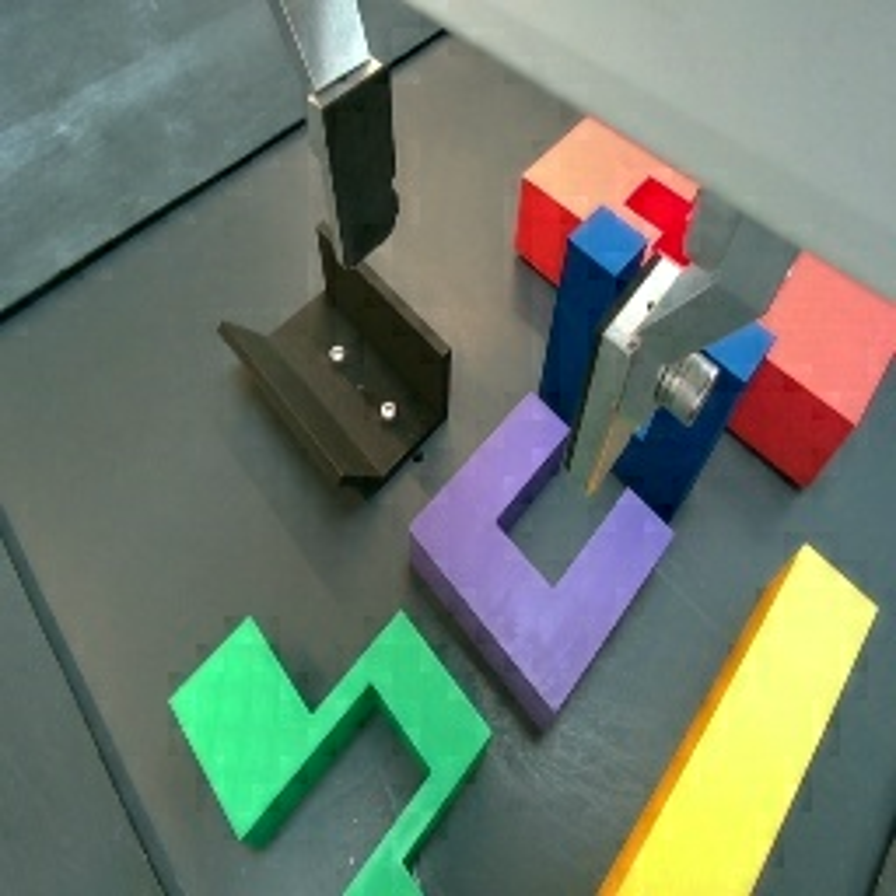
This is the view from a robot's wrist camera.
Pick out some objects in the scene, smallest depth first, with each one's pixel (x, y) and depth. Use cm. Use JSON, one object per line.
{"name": "yellow rectangular block", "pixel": [708, 827], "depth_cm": 22.1}
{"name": "green zigzag block", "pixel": [243, 719], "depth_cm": 24.5}
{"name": "purple U-shaped block", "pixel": [540, 638], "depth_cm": 26.2}
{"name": "blue block", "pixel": [607, 253], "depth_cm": 27.4}
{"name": "blue block", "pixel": [666, 456], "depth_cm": 29.6}
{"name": "red block", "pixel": [834, 344], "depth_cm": 31.0}
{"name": "black metal bracket", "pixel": [358, 379], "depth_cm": 35.8}
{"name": "red block", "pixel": [593, 166], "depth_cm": 38.2}
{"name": "red block", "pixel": [663, 208], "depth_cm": 38.4}

